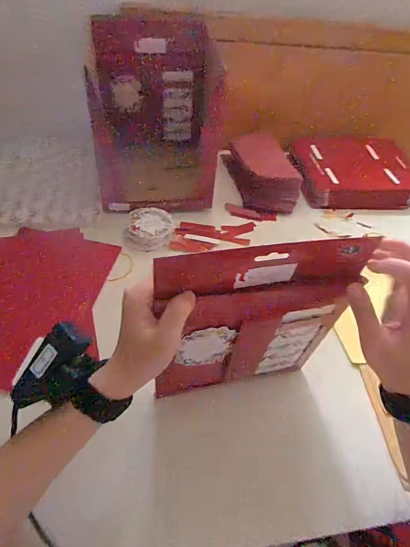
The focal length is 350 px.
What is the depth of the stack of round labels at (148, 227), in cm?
59.4
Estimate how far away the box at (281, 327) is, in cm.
35.6
